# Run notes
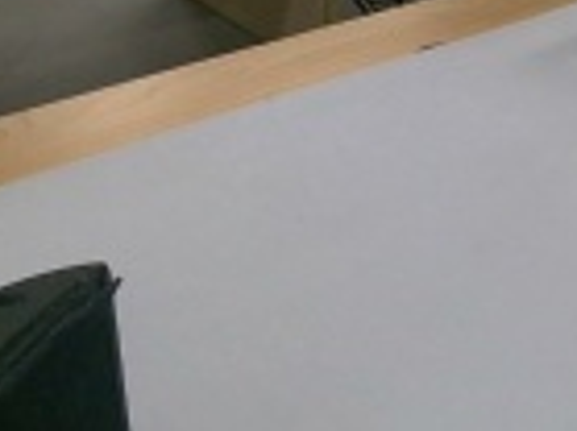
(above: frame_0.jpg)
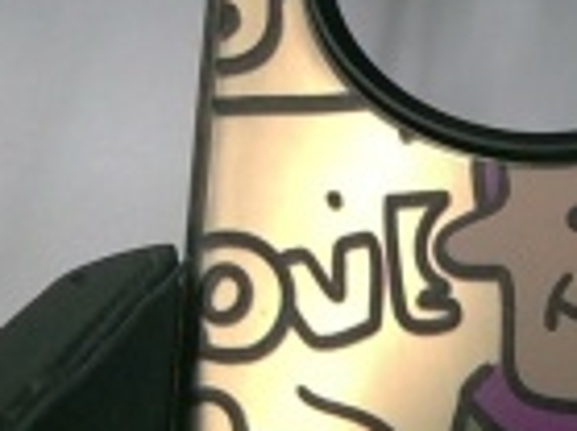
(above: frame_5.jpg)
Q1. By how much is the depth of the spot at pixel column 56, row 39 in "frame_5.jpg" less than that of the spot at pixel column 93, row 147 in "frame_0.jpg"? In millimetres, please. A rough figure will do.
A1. 212 mm

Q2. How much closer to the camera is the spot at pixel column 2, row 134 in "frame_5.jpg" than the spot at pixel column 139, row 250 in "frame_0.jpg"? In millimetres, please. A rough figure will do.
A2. 124 mm

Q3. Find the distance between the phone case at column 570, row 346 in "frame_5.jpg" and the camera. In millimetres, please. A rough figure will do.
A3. 81 mm

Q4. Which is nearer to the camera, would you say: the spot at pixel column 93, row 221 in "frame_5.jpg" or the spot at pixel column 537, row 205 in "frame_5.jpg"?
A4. the spot at pixel column 537, row 205 in "frame_5.jpg"

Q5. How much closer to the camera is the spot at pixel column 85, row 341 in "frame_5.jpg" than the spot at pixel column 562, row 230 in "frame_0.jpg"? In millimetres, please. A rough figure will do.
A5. 295 mm

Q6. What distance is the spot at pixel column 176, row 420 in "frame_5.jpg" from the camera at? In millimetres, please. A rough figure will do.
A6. 87 mm

